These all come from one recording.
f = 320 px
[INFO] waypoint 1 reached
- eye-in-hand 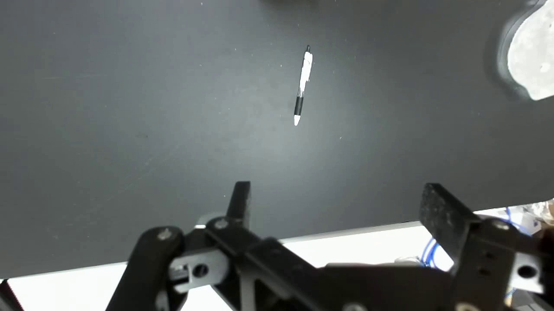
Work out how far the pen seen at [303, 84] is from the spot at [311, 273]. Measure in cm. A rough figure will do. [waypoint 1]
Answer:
~51 centimetres
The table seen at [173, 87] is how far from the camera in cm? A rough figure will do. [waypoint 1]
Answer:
~55 centimetres
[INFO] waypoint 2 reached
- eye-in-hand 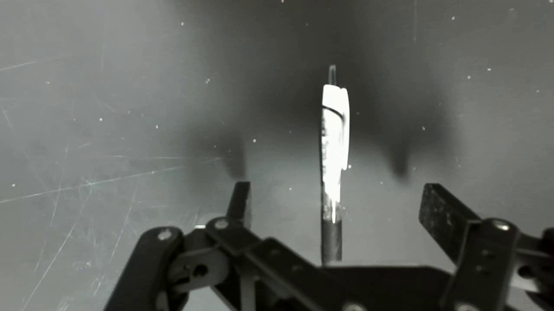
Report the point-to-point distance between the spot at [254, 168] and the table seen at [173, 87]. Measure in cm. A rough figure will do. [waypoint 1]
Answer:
~21 centimetres
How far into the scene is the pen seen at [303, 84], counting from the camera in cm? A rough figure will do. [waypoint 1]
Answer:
~57 centimetres
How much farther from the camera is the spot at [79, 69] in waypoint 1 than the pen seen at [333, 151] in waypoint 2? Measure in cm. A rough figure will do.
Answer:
35 centimetres
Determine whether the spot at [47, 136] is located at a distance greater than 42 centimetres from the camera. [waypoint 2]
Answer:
no
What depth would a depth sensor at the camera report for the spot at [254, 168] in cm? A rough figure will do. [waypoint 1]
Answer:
~63 centimetres
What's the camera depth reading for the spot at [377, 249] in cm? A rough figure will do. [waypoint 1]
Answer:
~74 centimetres
